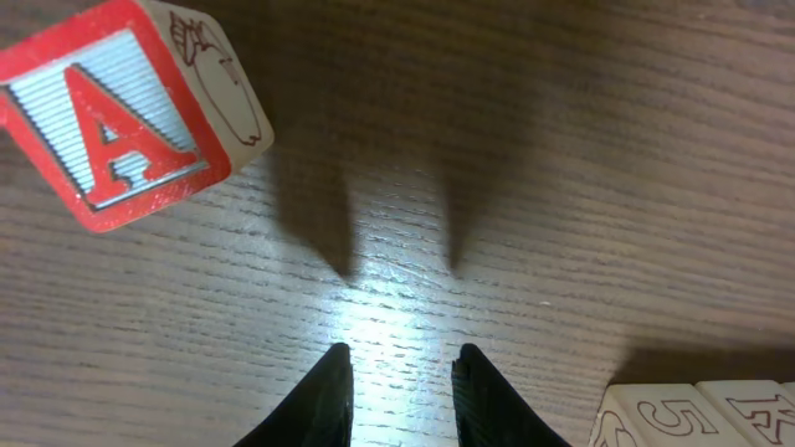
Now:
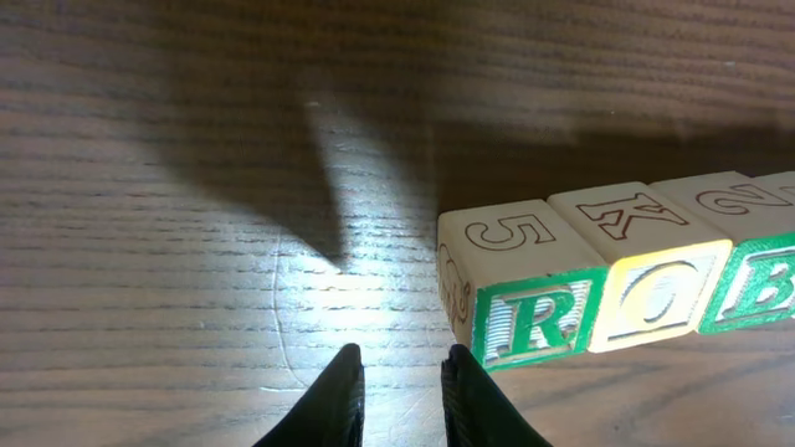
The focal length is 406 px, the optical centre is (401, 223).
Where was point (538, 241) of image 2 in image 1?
[704, 431]
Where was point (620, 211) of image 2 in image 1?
[767, 412]
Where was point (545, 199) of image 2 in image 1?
[694, 384]
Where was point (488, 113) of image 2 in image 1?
[666, 320]
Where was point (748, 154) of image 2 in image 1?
out of view
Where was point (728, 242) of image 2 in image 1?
out of view
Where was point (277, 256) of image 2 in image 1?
hidden
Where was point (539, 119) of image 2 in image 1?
[702, 328]
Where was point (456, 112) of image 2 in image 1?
[643, 317]
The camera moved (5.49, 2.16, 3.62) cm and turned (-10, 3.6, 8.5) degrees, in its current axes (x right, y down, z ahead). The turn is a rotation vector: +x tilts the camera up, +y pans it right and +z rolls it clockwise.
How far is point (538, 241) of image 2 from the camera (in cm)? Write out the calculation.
In image 1: (704, 431)
Lens distortion: small
Corrected for the turn = (704, 431) rotated by (10, -3.6, -8.5) degrees = (669, 302)
Shift in x = 669 − 538 = 131 px
Pixels from centre = 669 − 401 = 268 px
Depth = (focal length × move right − pixels from centre × move ahead) ÷ shift = (406 × 5.49 − 268 × 3.62) ÷ 131 = (2228.94 − 970.16) ÷ 131 = 1258.78 ÷ 131 = 9.6 cm
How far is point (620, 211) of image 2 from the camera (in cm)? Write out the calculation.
In image 1: (767, 412)
Lens distortion: small
Corrected for the turn = (767, 412) rotated by (10, -3.6, -8.5) degrees = (723, 277)
Shift in x = 723 − 620 = 103 px
Pixels from centre = 723 − 401 = 322 px
Depth = (focal length × move right − pixels from centre × move ahead) ÷ shift = (406 × 5.49 − 322 × 3.62) ÷ 103 = (2228.94 − 1165.64) ÷ 103 = 1063.3 ÷ 103 = 10.3 cm
